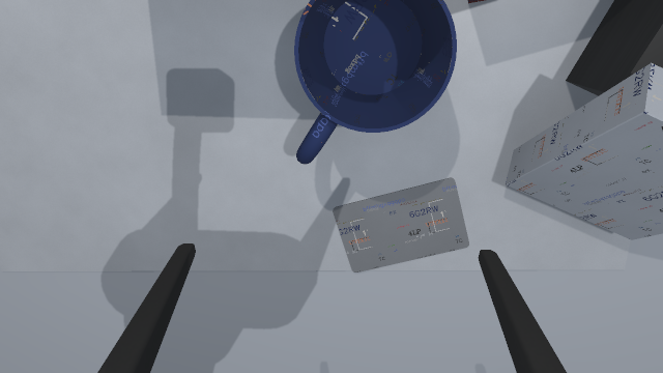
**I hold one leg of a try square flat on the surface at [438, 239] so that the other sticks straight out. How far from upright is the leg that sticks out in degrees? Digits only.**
0

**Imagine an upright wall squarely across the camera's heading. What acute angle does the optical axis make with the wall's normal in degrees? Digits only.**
69

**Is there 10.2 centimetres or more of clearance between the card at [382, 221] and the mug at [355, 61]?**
Nope.

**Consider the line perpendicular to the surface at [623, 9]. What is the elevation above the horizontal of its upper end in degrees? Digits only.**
0

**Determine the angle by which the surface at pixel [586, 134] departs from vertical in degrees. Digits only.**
0

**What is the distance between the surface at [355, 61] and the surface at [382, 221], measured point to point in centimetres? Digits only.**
11.0

